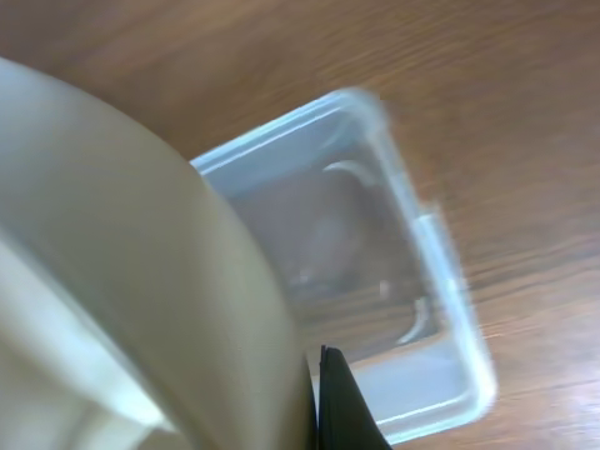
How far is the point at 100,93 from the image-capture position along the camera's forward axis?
363mm

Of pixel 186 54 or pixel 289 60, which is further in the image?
pixel 186 54

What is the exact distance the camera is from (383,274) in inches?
12.19

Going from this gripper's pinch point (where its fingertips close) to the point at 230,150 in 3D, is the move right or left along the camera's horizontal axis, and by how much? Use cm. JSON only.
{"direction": "left", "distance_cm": 3.9}

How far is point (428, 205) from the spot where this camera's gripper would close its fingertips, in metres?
0.231

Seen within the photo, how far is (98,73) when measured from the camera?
363 mm

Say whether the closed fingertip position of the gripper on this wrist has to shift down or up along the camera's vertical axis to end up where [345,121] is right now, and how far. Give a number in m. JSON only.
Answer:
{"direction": "up", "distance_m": 0.092}

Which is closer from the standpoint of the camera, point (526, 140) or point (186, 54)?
point (526, 140)

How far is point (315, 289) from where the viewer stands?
32.3 cm

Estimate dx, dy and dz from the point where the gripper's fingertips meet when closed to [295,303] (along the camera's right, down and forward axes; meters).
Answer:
(-0.003, 0.028, 0.232)

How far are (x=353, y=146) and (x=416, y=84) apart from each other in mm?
64

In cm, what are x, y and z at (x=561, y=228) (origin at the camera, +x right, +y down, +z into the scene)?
(18.0, 0.2, 27.9)

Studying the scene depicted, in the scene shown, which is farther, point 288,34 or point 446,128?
point 288,34

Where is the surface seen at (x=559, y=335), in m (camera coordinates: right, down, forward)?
(0.181, 0.077, 0.282)

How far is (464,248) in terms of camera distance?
0.968 feet

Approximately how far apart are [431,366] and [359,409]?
26.5 centimetres

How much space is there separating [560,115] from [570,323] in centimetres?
14.3

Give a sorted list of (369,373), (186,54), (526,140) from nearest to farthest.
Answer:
(526,140) < (369,373) < (186,54)

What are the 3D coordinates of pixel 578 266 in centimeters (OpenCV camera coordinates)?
(19.1, 2.9, 27.8)

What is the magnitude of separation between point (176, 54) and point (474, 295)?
0.308 metres

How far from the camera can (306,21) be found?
31.5 cm

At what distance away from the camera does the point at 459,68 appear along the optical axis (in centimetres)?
29.0

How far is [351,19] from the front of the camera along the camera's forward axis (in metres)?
0.307

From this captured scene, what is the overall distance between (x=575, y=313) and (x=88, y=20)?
46.4 cm

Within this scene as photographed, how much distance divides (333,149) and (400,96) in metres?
0.063

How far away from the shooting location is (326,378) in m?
0.077

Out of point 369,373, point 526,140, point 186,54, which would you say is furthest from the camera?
point 186,54
